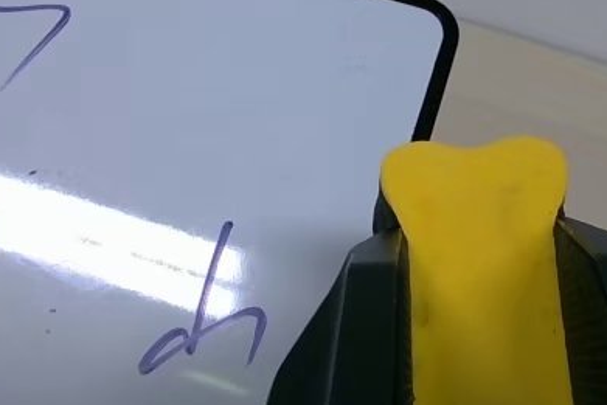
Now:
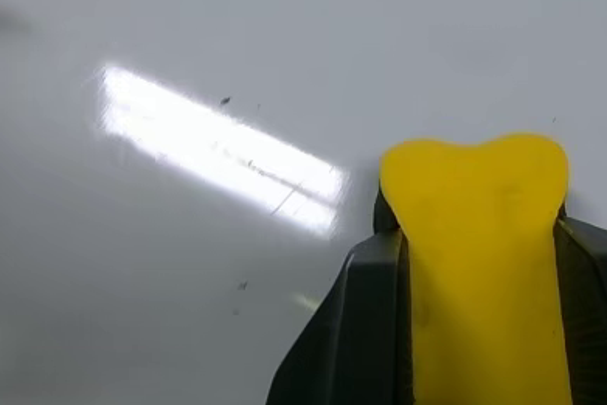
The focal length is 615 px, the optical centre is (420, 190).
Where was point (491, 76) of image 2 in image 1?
[247, 132]
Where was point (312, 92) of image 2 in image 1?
[106, 160]
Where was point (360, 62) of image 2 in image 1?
[144, 133]
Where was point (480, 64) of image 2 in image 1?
[238, 123]
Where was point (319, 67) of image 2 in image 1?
[110, 140]
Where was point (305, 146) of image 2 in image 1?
[101, 202]
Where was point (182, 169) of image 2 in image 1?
out of view
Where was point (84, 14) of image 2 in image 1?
out of view
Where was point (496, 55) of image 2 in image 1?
[250, 115]
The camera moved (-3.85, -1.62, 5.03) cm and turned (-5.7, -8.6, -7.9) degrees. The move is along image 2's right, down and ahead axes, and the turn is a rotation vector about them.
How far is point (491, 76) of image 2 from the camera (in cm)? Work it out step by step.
Same point in image 1: (247, 132)
Lens distortion: small
Without the rotation = (247, 132) rotated by (5.7, 8.6, 7.9) degrees = (355, 55)
Disparity in x = 355 - 491 = -136 px
Pixels from centre = 355 - 420 = -65 px
Depth = (focal length × move right - pixels from centre × move ahead) / disparity = (615 × (-3.85) - (-65) × 5.03) / (-136) = (-2367.75 - (-326.95)) / (-136) = -2040.8 / (-136) = 15.0 cm
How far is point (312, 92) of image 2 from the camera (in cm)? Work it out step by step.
Same point in image 1: (106, 160)
Lens distortion: small
Without the rotation = (106, 160) rotated by (5.7, 8.6, 7.9) degrees = (222, 67)
Disparity in x = 222 - 312 = -90 px
Pixels from centre = 222 - 420 = -198 px
Depth = (focal length × move right - pixels from centre × move ahead) / disparity = (615 × (-3.85) - (-198) × 5.03) / (-90) = (-2367.75 - (-995.94)) / (-90) = -1371.81 / (-90) = 15.2 cm
